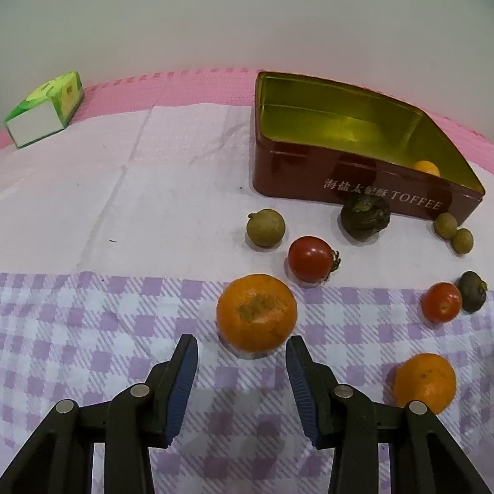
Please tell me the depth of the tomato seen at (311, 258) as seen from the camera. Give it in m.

approximately 0.148 m

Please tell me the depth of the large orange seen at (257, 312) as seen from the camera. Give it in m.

approximately 0.122 m

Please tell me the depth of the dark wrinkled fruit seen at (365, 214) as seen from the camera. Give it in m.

approximately 0.166 m

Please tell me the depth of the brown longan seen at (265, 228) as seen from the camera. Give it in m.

approximately 0.161 m

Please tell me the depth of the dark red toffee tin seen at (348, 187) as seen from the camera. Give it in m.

approximately 0.182 m

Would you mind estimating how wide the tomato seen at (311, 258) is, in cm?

approximately 3.1 cm

